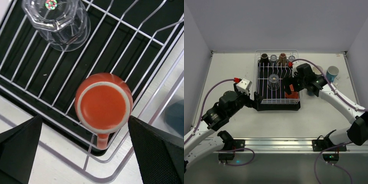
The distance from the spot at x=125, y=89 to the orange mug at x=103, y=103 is 30 mm.
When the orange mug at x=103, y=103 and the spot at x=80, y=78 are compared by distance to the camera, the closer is the orange mug at x=103, y=103.
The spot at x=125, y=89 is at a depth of 171 mm.
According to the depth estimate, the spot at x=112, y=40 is 281 mm from the camera.
